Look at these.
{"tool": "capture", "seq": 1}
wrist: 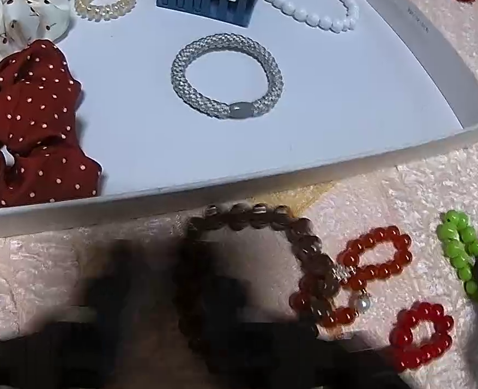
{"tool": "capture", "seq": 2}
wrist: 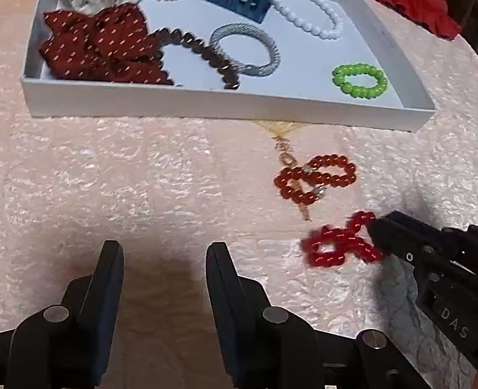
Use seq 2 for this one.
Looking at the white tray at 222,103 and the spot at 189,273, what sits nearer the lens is the spot at 189,273.
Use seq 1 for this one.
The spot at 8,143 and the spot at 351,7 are 26cm apart.
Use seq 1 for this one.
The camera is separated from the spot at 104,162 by 13cm.
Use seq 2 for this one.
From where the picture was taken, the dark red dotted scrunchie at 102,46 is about 19cm away.
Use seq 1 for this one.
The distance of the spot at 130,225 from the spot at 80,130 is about 5cm.
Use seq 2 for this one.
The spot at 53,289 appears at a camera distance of 14cm.
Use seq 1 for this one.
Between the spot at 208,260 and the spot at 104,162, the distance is 6cm.
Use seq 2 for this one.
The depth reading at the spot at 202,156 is 20cm.
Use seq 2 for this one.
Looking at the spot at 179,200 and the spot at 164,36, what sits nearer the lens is the spot at 179,200.
